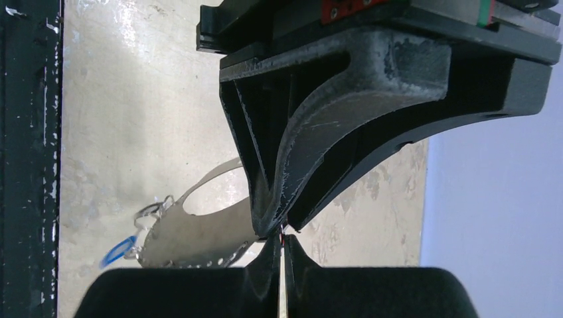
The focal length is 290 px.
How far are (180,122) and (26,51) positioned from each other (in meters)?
0.161

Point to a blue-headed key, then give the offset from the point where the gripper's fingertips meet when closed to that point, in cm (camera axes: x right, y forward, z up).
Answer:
(118, 252), offset (-20.1, 19.5, -8.1)

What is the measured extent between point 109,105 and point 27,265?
188mm

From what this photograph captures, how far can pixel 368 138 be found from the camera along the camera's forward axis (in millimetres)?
107

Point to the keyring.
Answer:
(199, 232)

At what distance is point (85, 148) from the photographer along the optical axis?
1.041 ft

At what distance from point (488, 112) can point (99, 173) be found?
36.8 centimetres

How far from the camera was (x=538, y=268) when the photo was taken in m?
0.551

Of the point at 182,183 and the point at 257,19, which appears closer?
the point at 257,19

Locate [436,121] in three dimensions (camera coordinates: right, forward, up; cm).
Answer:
(4.5, 8.7, 1.3)

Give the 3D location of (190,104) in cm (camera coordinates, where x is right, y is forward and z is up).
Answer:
(-12.6, 37.6, 7.7)

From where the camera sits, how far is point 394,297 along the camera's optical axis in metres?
0.031

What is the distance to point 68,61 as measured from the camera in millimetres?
302

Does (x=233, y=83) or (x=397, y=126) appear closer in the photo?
(x=397, y=126)

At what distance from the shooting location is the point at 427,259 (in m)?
0.724

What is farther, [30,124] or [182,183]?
[182,183]

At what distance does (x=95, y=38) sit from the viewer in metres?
0.314

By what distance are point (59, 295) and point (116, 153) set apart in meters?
0.167

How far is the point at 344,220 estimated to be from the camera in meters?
0.553
